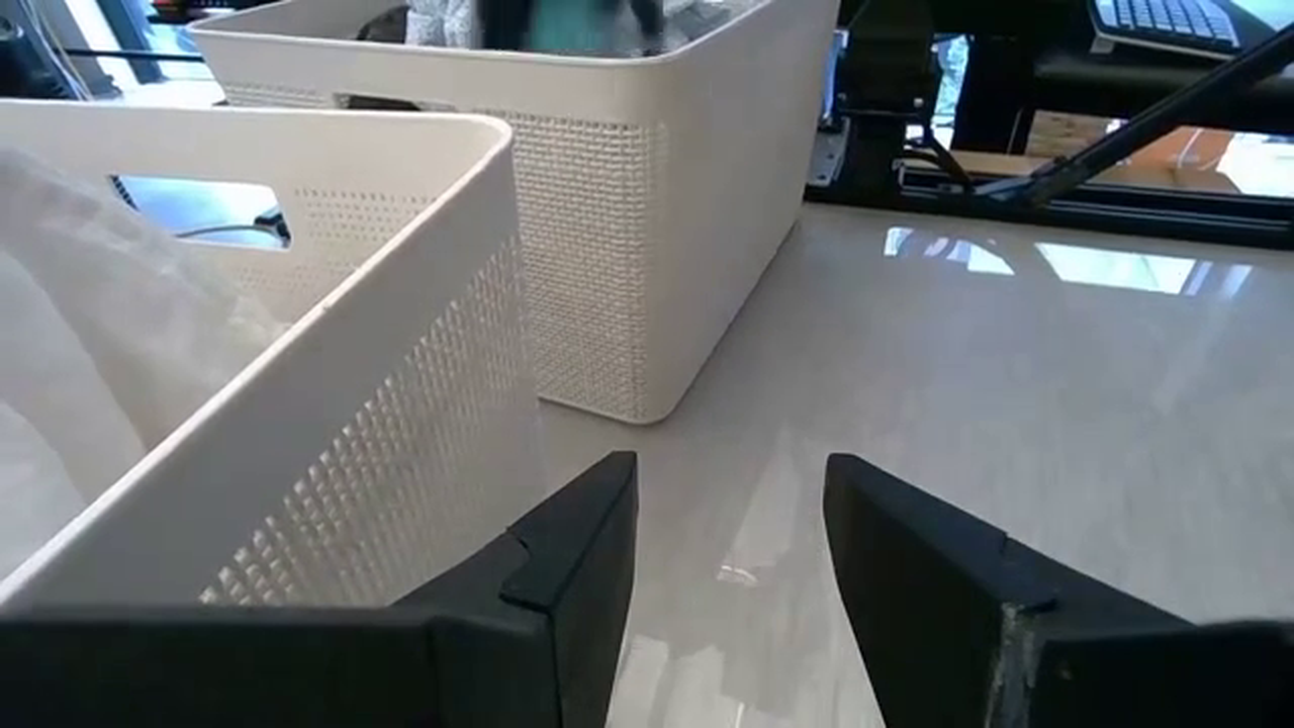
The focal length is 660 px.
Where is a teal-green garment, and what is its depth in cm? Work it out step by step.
Location: (581, 37)
Opposite edges: (530, 27), (609, 27)
Apparent span = 609 - 530 = 79 px
True span: about 5.0 cm
Distance from the camera = focal length * true span / apparent span = 660 * 5.0 / 79 = 41.8 cm
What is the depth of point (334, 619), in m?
0.035
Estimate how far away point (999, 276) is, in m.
0.548
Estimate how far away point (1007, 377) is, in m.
0.447
